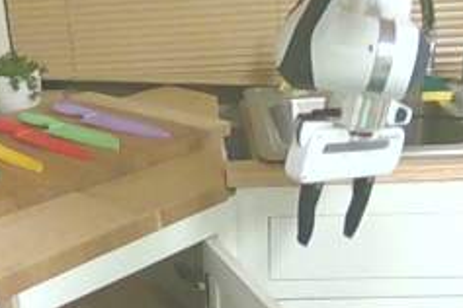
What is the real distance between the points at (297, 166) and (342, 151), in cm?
7.5
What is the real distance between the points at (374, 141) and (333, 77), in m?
0.196
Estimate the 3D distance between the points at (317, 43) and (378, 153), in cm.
25.7
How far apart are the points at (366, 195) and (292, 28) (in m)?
0.324
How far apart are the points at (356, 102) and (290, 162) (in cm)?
11.5
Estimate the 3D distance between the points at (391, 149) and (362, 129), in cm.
9.1
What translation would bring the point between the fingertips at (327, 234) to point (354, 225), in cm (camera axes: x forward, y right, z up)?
0.8, 4.2, 1.4
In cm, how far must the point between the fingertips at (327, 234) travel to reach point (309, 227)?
5.8
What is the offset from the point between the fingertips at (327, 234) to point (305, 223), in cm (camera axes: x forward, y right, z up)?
-3.9, -3.9, 1.8
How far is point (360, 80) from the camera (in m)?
0.905
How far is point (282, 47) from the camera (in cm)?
91.4
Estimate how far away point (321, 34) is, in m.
0.875
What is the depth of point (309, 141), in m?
0.994
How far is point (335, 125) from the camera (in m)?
1.011
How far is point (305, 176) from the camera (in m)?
1.012
